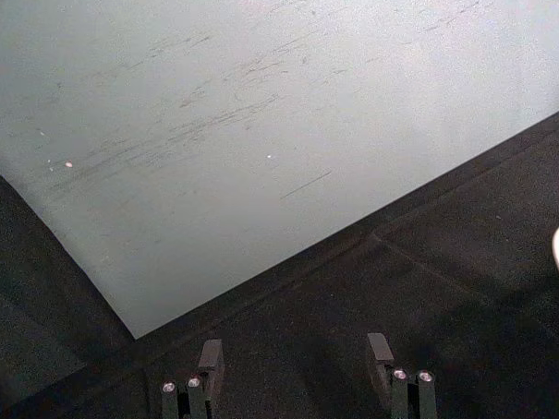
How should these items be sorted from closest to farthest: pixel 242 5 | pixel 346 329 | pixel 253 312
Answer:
pixel 346 329 < pixel 253 312 < pixel 242 5

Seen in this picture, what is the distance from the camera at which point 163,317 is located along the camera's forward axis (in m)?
0.766

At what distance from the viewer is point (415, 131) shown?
2.712ft

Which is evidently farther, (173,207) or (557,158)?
(173,207)

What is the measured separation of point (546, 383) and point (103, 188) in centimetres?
65.5

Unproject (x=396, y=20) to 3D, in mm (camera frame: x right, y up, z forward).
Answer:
(237, 382, 726)

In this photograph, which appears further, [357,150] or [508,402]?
[357,150]

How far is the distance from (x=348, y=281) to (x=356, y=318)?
0.052 m

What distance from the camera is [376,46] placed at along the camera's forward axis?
0.730 meters

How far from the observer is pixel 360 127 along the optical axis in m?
0.776

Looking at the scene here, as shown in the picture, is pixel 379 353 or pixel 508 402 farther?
pixel 508 402

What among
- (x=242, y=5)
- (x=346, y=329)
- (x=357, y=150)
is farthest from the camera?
(x=357, y=150)

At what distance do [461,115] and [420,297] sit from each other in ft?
2.235

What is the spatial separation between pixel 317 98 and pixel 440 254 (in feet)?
1.493

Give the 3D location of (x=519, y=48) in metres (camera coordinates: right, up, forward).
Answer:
(0.570, 0.383, 0.850)

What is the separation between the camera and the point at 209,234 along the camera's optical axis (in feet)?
2.432

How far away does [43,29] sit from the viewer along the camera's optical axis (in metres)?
0.544

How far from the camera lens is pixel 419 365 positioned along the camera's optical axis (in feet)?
0.900

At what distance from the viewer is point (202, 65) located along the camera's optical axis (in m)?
0.634

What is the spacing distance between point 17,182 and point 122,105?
0.215 m

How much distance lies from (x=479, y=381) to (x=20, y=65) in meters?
0.700

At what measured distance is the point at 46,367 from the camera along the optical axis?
1.945ft

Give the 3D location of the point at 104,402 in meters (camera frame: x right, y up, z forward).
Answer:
(-0.175, -0.194, 0.364)
